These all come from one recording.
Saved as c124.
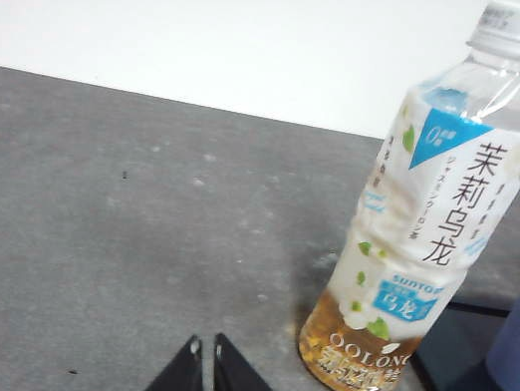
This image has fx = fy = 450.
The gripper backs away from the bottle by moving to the left.
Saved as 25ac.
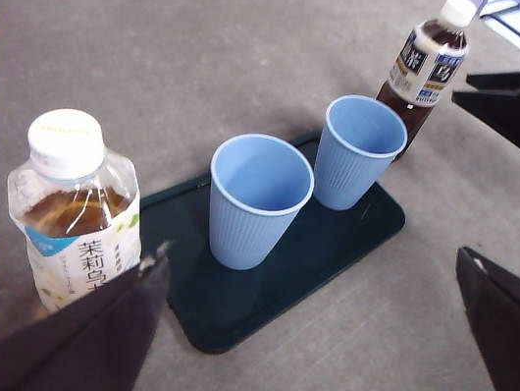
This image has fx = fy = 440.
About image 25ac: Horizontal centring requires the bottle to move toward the right.
